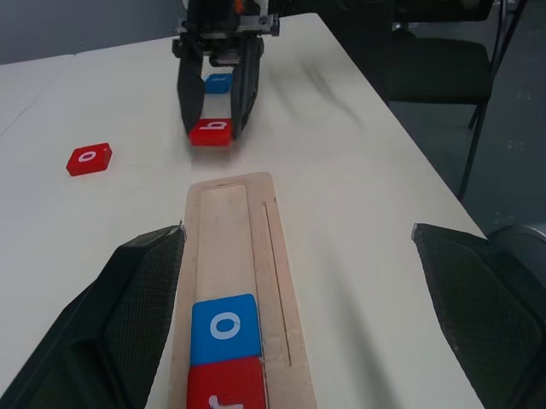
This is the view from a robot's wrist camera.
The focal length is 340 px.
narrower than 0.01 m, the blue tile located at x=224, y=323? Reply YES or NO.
NO
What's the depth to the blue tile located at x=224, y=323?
154 mm
